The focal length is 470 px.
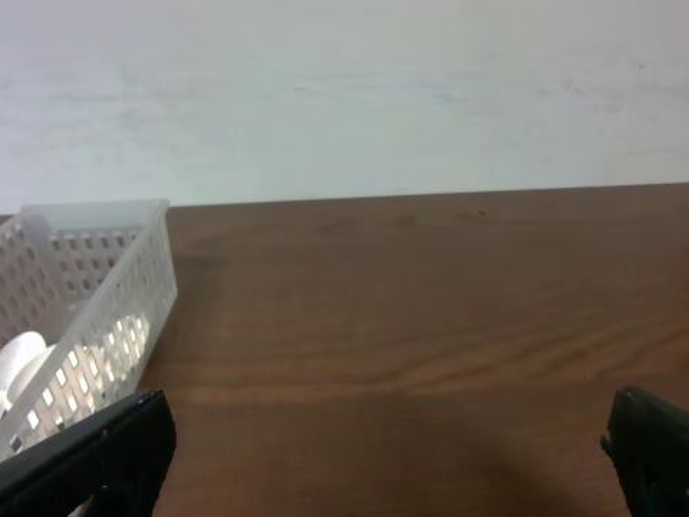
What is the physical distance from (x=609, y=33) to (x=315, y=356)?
514 millimetres

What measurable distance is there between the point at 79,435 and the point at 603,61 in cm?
65.3

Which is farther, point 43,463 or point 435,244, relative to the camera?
point 435,244

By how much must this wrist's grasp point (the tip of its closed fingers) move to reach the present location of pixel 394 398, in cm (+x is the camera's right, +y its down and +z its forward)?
(2.7, 6.3, 22.7)

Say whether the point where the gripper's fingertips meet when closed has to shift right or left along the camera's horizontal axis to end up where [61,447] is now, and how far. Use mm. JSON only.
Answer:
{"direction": "left", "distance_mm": 49}

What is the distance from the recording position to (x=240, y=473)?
281 mm

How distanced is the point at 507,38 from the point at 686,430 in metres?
0.563

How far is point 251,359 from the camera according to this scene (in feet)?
1.203

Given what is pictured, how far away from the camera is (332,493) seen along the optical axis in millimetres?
265

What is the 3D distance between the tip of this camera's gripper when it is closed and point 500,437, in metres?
0.228

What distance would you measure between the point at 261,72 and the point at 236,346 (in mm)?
332

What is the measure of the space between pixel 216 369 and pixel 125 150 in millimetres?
360

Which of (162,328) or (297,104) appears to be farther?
(297,104)

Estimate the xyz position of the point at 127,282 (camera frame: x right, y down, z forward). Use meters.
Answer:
(-0.147, 0.016, 0.329)

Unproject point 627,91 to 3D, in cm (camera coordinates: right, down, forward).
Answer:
(36.4, -21.5, 56.4)

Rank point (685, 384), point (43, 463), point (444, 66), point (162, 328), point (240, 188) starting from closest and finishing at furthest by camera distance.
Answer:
point (43, 463) → point (685, 384) → point (162, 328) → point (444, 66) → point (240, 188)

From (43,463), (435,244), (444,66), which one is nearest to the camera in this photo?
(43,463)

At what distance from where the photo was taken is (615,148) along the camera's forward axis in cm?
60.2

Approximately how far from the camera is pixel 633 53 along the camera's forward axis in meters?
0.543

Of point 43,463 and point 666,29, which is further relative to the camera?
point 666,29

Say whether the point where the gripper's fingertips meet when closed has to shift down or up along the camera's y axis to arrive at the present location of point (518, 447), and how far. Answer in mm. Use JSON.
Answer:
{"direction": "down", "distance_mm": 83}

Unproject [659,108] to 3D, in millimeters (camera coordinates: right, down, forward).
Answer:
(415, -198, 576)

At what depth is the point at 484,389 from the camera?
12.66 inches

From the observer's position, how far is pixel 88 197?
0.620 meters

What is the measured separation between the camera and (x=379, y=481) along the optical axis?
0.882 feet

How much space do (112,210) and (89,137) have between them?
0.229 m

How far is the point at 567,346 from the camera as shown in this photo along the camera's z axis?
35.3 centimetres
